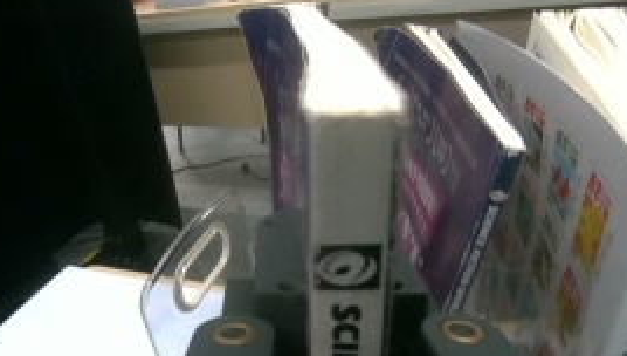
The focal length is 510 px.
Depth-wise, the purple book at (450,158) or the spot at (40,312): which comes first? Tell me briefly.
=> The nearer one is the purple book at (450,158).
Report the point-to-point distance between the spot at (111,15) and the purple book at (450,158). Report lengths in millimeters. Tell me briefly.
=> My estimate is 1322 millimeters.
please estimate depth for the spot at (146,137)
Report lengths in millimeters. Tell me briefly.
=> The camera is 1490 millimeters from the spot at (146,137).
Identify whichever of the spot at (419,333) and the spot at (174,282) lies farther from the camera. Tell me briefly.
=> It's the spot at (174,282).
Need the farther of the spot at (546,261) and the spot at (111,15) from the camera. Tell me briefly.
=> The spot at (111,15) is deeper.
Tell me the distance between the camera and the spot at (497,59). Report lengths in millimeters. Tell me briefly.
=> 240 millimeters from the camera.
